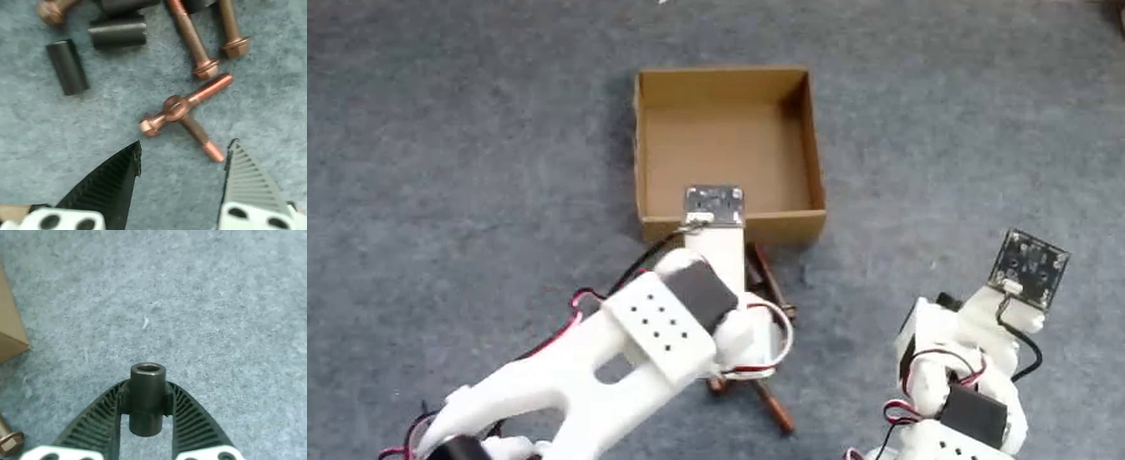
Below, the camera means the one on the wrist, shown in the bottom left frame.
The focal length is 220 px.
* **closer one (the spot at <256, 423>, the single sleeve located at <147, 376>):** The single sleeve located at <147, 376>
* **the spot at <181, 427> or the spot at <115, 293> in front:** The spot at <181, 427>
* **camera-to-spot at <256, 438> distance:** 16.1 cm
